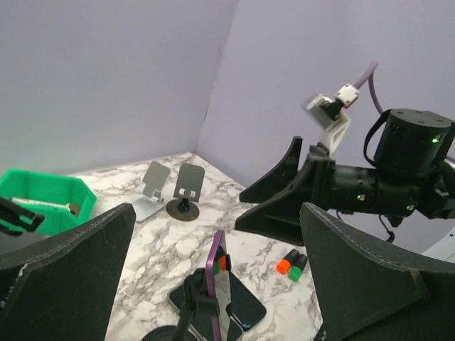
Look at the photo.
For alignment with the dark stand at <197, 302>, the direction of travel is left.
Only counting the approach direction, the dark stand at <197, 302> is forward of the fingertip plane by 0.5 centimeters.
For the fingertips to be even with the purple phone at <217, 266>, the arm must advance 3.7 centimeters.
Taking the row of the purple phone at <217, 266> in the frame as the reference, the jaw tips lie above it.
